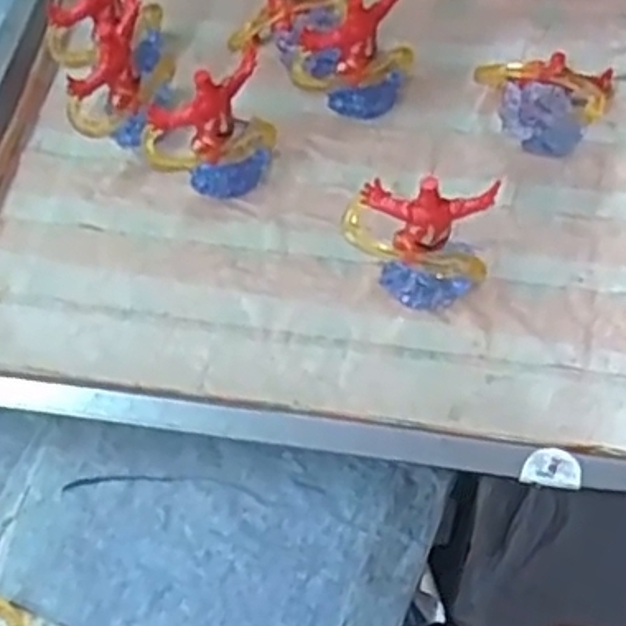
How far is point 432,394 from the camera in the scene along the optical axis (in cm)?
34.8

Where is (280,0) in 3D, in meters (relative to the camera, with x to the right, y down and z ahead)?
(-0.014, -0.142, 0.444)

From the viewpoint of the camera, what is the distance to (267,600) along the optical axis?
0.316 metres

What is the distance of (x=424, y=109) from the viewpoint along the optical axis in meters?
0.424

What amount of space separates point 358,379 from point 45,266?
13.8cm

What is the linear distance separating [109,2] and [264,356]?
0.565 feet

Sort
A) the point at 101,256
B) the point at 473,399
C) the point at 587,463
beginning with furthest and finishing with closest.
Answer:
the point at 101,256 → the point at 473,399 → the point at 587,463

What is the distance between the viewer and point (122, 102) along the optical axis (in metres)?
0.408

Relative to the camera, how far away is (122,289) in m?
0.383

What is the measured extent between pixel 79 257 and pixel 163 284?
3.8 centimetres

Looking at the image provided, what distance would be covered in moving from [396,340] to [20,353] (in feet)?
0.478

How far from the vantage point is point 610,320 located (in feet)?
1.180

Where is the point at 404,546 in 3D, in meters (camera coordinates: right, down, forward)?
(0.032, 0.083, 0.327)

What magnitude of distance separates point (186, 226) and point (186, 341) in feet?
0.182

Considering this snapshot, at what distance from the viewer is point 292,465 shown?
341mm

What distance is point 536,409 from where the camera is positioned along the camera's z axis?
341 millimetres

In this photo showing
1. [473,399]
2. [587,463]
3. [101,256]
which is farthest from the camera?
[101,256]

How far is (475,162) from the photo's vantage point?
1.341 ft

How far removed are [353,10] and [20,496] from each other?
0.758 ft

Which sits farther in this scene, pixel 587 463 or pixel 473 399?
pixel 473 399

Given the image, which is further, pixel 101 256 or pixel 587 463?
pixel 101 256

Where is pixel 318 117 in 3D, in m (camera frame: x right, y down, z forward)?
(0.003, -0.085, 0.423)
